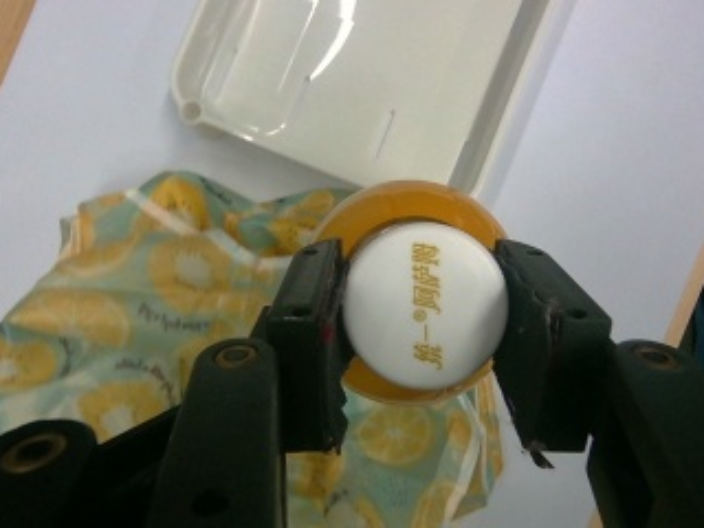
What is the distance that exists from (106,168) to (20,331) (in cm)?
14.8

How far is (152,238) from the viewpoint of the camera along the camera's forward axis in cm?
25.6

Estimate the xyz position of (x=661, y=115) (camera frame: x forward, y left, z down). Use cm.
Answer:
(31.6, -21.2, -10.2)

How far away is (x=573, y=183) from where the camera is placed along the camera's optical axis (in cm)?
32.1

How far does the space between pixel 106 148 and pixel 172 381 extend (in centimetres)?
17.6

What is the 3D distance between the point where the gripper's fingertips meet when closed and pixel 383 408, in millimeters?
223

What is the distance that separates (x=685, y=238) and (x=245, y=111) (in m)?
0.316

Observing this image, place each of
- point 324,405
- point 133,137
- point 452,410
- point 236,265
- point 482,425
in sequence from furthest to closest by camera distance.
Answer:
point 133,137, point 482,425, point 452,410, point 236,265, point 324,405

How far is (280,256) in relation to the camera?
0.261 m

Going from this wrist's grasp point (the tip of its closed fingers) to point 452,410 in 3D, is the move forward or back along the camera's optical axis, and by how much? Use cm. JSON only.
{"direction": "forward", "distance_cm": 17.0}

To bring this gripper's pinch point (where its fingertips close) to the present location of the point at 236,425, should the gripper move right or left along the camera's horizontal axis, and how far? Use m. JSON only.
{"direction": "left", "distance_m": 0.029}

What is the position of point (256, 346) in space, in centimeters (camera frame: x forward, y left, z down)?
(7.6, 1.5, 1.3)

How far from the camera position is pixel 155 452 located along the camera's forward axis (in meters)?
0.070

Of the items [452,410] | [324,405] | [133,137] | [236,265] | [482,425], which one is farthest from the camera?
[133,137]

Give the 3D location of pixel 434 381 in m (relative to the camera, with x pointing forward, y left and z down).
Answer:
(0.093, -0.016, 0.023)

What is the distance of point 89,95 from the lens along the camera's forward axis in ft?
1.137

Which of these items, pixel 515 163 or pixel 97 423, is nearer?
pixel 97 423

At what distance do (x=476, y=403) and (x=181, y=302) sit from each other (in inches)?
7.36

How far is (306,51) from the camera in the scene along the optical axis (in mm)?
333

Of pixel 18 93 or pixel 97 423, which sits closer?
pixel 97 423

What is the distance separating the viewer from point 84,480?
57 mm

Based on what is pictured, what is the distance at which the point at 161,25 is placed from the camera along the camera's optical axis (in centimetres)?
34.3

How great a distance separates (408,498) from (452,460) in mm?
33

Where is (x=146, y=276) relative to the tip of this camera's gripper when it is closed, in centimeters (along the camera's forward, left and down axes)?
(13.9, 12.1, -0.1)

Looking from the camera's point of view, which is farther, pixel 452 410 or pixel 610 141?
pixel 610 141

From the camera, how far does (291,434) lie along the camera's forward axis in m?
0.081
